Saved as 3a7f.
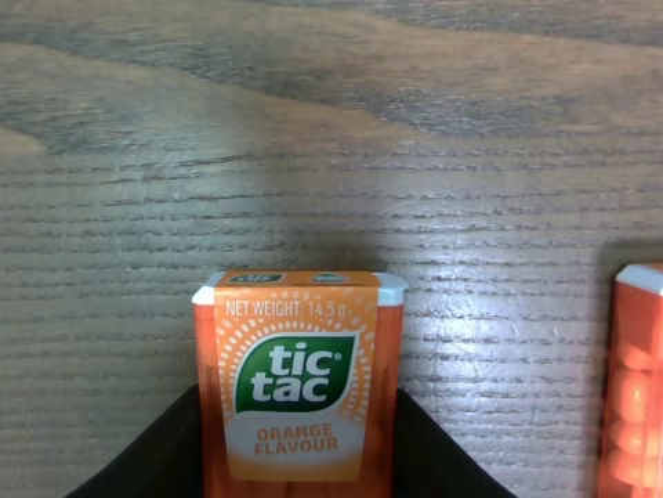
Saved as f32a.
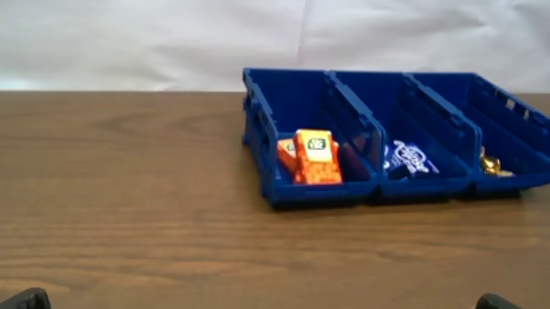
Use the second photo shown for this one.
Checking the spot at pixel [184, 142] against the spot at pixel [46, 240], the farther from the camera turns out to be the spot at pixel [184, 142].
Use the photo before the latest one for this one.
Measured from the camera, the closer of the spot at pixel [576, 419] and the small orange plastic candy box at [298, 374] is the small orange plastic candy box at [298, 374].
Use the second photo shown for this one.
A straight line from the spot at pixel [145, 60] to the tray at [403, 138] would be fourteen inches long.
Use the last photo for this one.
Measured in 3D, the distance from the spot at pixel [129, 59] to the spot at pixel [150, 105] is three inches.
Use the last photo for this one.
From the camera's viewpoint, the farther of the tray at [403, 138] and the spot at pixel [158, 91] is the spot at pixel [158, 91].
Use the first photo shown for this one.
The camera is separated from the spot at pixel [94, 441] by four inches.
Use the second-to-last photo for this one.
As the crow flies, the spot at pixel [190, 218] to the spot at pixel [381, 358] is two inches.
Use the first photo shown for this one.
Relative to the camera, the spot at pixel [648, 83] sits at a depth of four inches.
